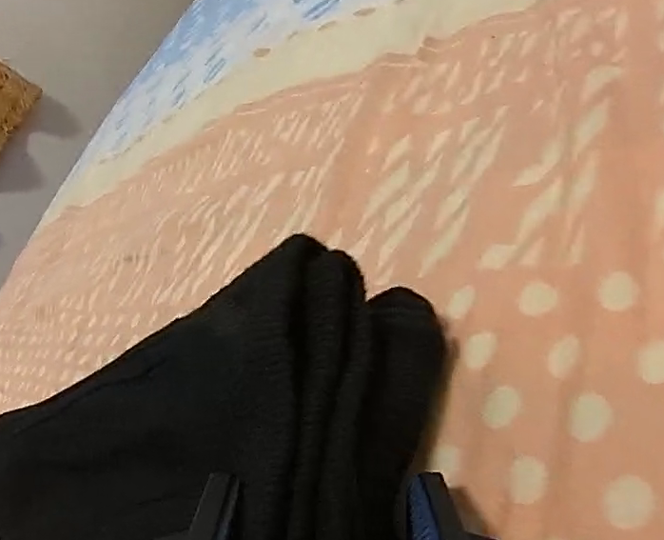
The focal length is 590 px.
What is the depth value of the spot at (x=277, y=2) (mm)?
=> ~483 millimeters.
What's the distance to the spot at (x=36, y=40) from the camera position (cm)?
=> ~153.9 centimeters.
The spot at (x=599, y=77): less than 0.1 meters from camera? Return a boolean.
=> False
